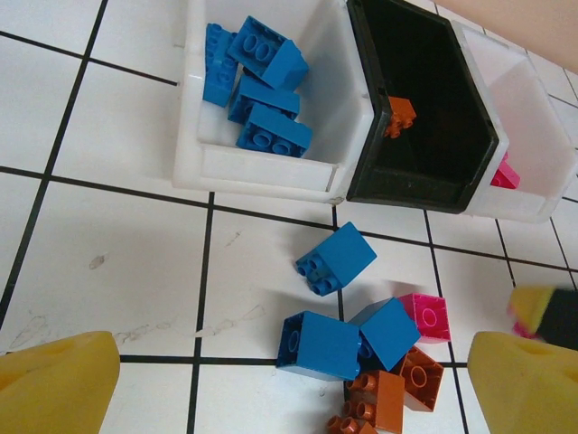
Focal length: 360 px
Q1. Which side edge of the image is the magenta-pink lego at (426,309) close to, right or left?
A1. right

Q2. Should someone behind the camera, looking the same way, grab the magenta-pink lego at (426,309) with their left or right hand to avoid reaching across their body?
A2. right

